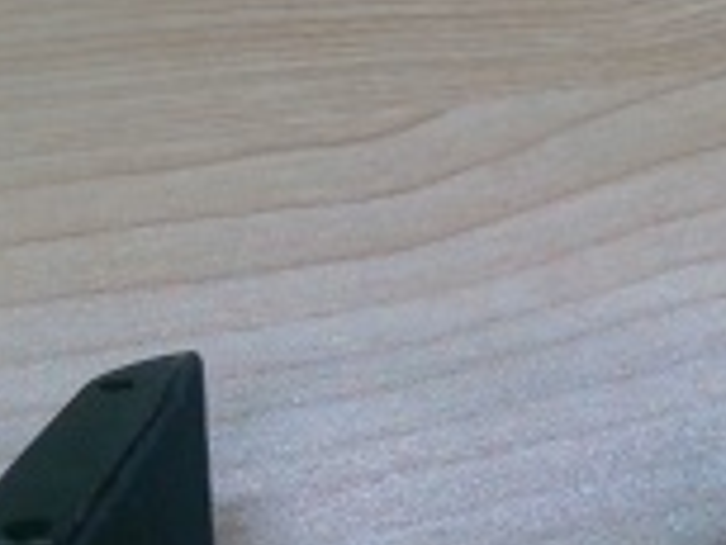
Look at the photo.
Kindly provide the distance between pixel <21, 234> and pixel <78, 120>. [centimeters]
2.0 cm

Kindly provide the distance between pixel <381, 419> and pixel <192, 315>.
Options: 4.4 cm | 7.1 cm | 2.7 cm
2.7 cm

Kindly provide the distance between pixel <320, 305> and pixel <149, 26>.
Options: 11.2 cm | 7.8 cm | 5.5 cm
5.5 cm

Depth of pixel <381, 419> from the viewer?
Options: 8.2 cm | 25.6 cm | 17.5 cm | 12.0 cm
12.0 cm

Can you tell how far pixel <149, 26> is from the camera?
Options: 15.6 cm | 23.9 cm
15.6 cm

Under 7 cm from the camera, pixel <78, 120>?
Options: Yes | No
No

